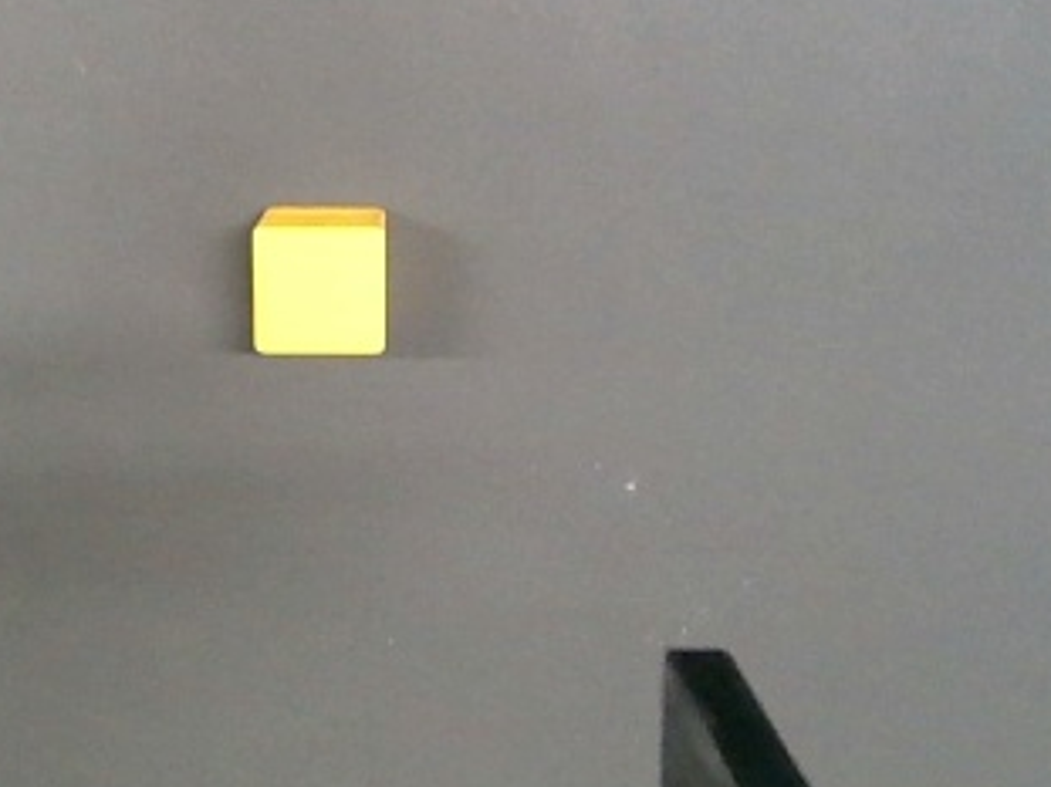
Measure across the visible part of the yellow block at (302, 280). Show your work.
Real size ≈ 5.0 cm
Edge pixels: (255, 280), (386, 280)
Apparent size = 386 - 255 = 131 px
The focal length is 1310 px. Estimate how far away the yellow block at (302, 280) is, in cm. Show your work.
Depth = focal length × real size / apparent size = 1310 × 5.0 / 131 = 50.0 cm
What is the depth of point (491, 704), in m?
0.58
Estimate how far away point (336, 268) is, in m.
0.50
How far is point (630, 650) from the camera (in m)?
0.58
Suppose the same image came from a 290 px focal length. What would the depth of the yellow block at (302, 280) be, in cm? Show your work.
Depth = focal length × real size / apparent size = 290 × 5.0 / 131 = 11.1 cm
